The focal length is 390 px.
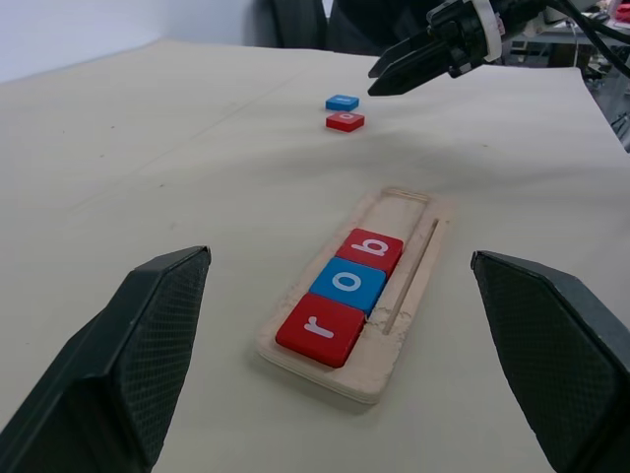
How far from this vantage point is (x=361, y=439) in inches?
5.67

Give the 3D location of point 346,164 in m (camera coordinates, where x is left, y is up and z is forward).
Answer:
(-0.028, 0.064, 0.332)

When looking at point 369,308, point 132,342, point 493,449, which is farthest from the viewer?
point 369,308

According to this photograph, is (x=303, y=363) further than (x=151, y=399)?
Yes

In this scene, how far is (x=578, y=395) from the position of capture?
6.4 cm

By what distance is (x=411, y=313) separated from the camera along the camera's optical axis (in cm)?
18.2

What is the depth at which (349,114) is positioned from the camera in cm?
41.2

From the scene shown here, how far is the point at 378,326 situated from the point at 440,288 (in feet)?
0.19

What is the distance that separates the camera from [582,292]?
0.07m

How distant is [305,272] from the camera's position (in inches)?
8.17

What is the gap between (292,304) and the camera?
0.607 feet

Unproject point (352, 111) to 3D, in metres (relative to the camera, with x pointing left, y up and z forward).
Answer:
(-0.044, 0.144, 0.439)

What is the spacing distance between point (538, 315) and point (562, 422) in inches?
0.73

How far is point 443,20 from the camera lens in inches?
11.26

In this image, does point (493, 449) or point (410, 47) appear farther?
point (410, 47)

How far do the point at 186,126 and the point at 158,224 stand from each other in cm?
19.1

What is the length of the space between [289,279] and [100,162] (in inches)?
9.15

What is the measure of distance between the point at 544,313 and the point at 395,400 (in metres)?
0.10

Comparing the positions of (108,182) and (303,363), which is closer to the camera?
(303,363)

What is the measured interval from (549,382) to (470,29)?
0.29 m

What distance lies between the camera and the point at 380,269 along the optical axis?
196 millimetres

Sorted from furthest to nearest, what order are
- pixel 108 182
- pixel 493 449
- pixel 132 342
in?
pixel 108 182, pixel 493 449, pixel 132 342

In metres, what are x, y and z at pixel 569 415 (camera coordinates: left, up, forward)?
(-0.044, -0.030, 0.066)
